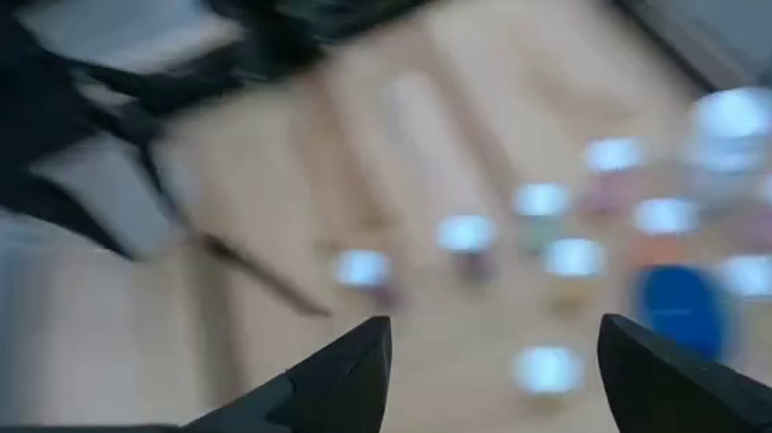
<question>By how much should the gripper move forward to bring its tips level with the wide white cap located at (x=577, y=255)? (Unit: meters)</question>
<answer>I'd say 0.244 meters.</answer>
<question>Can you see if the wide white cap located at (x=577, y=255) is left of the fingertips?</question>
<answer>No</answer>
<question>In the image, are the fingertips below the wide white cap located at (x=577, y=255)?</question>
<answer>Yes.</answer>
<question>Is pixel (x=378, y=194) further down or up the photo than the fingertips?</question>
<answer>Pixel (x=378, y=194) is further up in the photo.</answer>
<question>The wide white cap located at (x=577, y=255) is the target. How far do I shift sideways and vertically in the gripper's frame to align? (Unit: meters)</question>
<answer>Move 0.085 meters to the right and 0.071 meters down.</answer>
